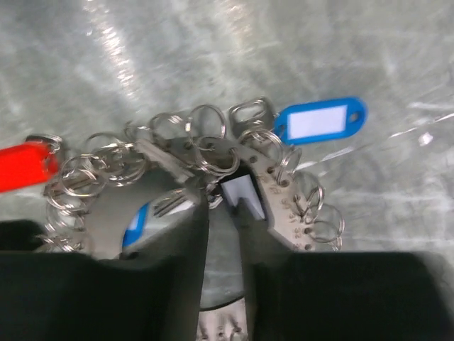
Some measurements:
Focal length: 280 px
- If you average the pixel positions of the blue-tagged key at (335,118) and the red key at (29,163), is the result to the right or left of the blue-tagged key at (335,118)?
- Left.
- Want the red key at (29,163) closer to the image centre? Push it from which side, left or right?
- Left.
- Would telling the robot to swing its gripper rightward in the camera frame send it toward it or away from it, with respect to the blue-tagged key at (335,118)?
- Toward it.
